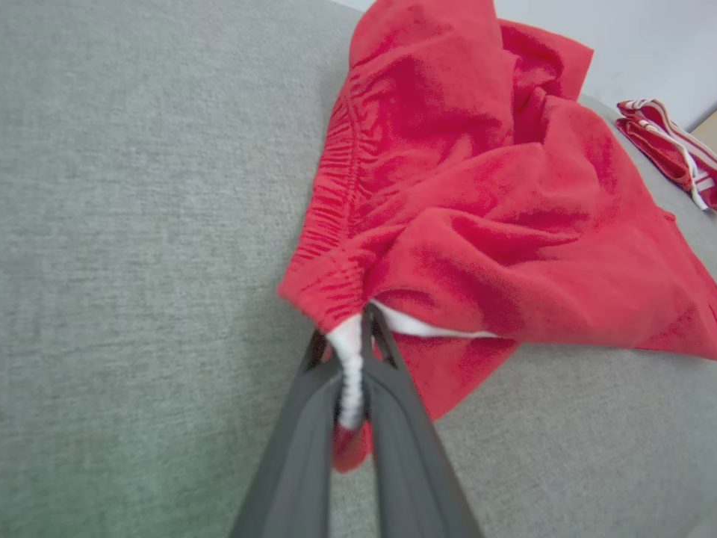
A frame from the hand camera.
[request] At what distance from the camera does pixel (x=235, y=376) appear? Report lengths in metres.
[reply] 0.101 metres
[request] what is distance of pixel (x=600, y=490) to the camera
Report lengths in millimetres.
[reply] 144 millimetres
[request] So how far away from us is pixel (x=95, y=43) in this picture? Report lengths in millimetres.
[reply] 137 millimetres
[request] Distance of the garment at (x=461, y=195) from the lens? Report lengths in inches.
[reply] 6.3 inches
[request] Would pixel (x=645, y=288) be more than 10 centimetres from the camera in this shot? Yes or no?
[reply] Yes
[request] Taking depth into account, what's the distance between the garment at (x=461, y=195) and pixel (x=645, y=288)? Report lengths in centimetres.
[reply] 10.3 centimetres
